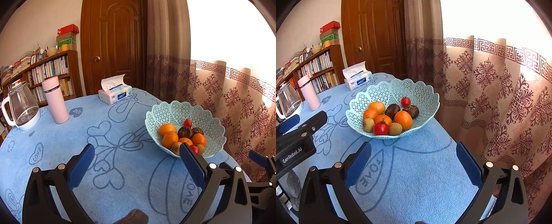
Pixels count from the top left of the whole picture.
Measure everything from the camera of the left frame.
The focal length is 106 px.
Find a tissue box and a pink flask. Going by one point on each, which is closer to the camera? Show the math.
Tissue box: at (115, 93), depth ≈ 41.9 cm
Pink flask: at (55, 100), depth ≈ 27.1 cm
Comparison: 27.1 < 41.9
Closer to the camera: pink flask
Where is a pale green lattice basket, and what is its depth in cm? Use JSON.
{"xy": [182, 110], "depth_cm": 32.1}
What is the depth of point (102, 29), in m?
0.906
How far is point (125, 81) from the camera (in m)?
1.291
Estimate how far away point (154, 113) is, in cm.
29.2
